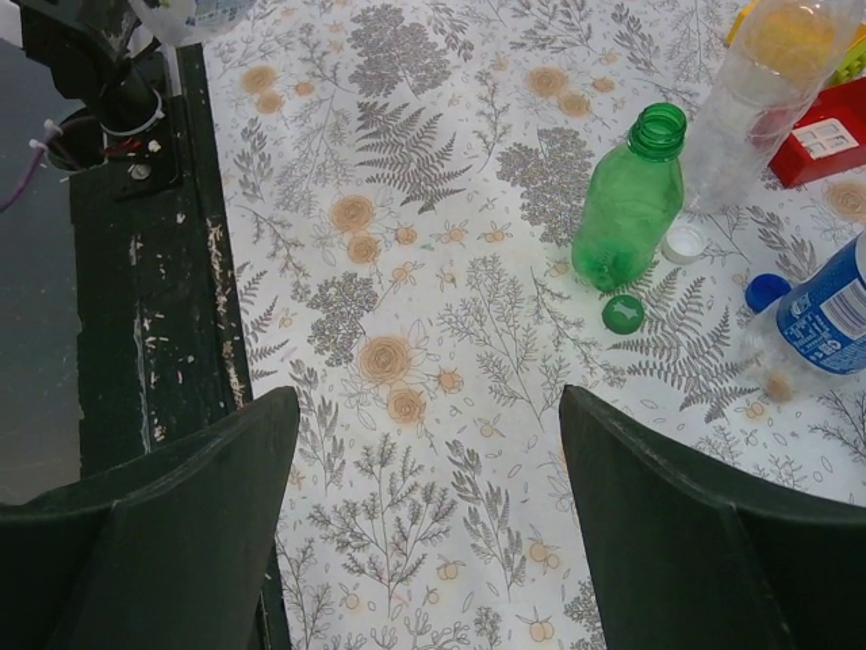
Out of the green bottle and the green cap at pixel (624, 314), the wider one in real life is the green bottle.
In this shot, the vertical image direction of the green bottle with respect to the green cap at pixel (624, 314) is up.
